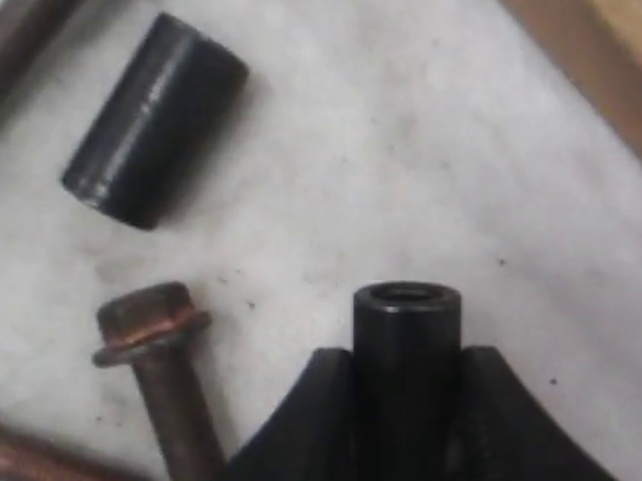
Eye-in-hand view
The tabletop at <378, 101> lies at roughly 135 millimeters from the camera.
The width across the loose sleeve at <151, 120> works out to 16 millimeters.
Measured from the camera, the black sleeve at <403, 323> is 104 millimeters away.
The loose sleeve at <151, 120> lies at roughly 117 millimeters from the camera.
